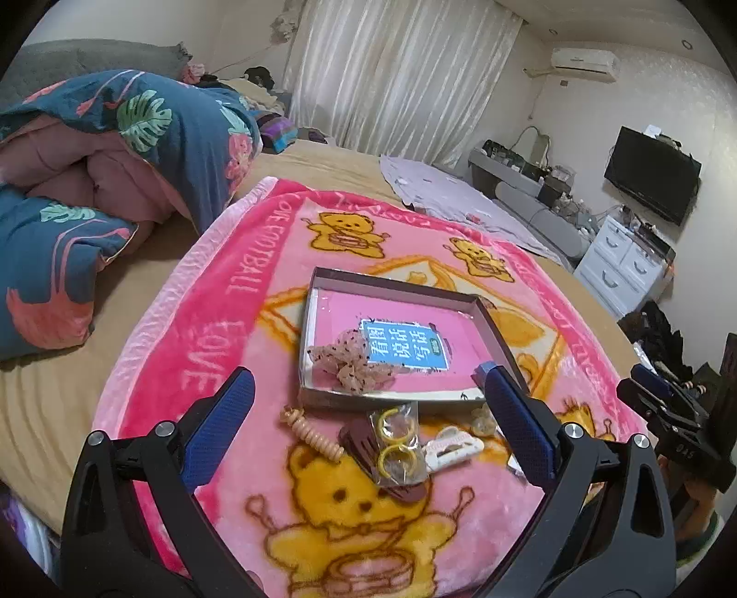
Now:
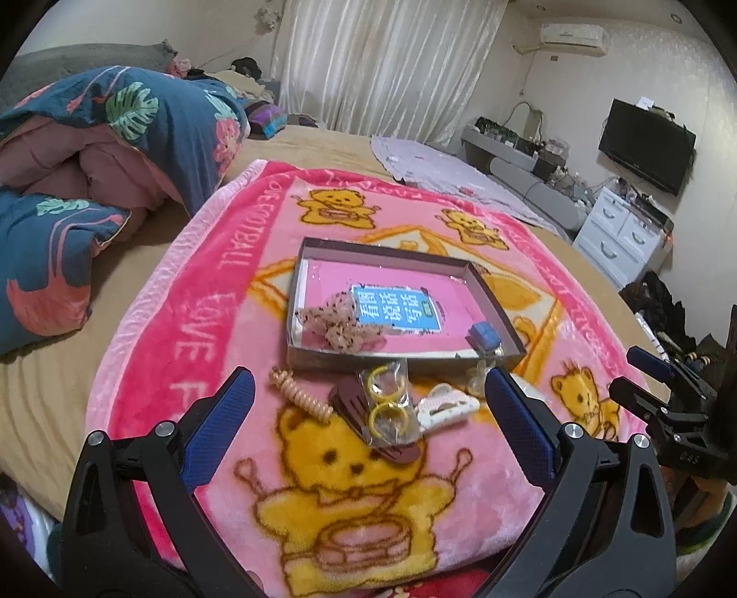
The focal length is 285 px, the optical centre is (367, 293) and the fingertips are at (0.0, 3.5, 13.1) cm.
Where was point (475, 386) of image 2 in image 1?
[480, 426]
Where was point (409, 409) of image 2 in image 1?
[418, 451]
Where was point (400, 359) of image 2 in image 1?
[411, 403]
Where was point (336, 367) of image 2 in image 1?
[347, 407]
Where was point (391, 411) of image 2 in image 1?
[401, 453]
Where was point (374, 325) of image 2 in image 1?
[384, 364]
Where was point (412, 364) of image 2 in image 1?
[422, 406]
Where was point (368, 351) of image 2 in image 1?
[378, 391]
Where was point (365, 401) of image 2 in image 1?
[375, 442]
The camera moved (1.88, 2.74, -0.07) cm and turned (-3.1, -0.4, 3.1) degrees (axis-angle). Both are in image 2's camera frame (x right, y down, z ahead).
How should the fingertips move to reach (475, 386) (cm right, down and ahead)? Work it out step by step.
In image 1: (480, 426)
Lens distortion: too large to triangulate
Depth by eye ~ 30.8 cm
Right of the camera ~ 12.9 cm
Down from the camera ~ 11.1 cm
From the fingertips = (right, down, depth) - fingertips = (12.9, 11.1, 30.8) - (0.0, 3.5, 13.1) = (12.9, 7.6, 17.7) cm
Would closing now pinch that exact spot? no
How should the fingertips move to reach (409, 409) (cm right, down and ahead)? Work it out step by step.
In image 1: (418, 451)
Lens distortion: too large to triangulate
Depth by eye ~ 24.5 cm
Right of the camera ~ 3.9 cm
Down from the camera ~ 10.7 cm
From the fingertips = (right, down, depth) - fingertips = (3.9, 10.7, 24.5) - (0.0, 3.5, 13.1) = (3.9, 7.2, 11.4) cm
Would closing now pinch that exact spot? no
